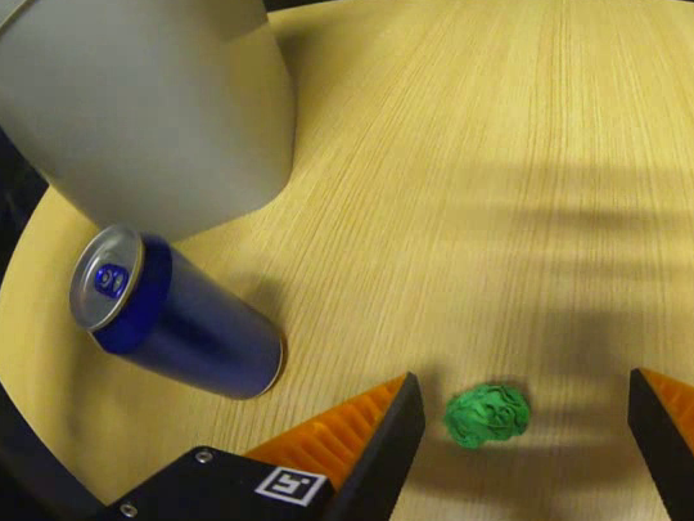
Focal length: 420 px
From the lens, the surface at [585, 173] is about 8.5 inches away.
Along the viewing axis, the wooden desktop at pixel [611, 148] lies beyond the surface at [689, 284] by 2.5 inches.
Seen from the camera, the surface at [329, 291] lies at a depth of 9.5 inches.
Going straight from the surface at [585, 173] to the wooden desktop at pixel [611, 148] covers 1.3 inches.
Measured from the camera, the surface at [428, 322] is 8.2 inches away.
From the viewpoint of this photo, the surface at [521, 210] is 8.7 inches away.
